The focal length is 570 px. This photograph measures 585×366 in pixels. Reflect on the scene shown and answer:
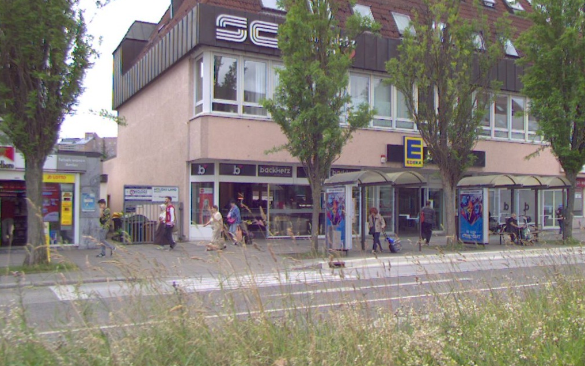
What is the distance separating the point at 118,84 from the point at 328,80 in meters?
17.8

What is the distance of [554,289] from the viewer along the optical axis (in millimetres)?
4857

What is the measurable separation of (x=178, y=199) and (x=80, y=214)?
4428 millimetres

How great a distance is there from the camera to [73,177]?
19.5 m

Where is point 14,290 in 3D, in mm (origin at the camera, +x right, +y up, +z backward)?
(-5034, -1878, -10343)

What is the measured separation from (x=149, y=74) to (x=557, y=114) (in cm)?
1849

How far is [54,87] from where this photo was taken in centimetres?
1441

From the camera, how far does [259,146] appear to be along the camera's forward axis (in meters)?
22.5

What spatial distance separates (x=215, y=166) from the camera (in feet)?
74.3

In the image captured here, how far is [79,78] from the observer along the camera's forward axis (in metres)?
14.8

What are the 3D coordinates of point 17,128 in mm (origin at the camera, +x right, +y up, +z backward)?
(-6699, 1264, -14009)

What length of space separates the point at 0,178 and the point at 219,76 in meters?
10.3

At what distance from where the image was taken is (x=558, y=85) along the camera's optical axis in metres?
24.4

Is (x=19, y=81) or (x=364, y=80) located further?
(x=364, y=80)

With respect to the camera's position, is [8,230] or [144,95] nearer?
[8,230]

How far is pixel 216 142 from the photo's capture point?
21632mm

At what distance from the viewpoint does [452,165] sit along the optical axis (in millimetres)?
21077

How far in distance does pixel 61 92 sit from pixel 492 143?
2127 cm

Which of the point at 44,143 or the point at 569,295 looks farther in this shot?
the point at 44,143

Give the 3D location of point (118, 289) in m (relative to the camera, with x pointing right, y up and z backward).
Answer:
(-3.16, -1.86, -10.36)

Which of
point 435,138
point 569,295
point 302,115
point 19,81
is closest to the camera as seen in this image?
point 569,295

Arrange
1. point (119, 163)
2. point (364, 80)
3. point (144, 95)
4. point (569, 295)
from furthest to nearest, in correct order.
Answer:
1. point (119, 163)
2. point (144, 95)
3. point (364, 80)
4. point (569, 295)

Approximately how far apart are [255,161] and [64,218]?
769 centimetres
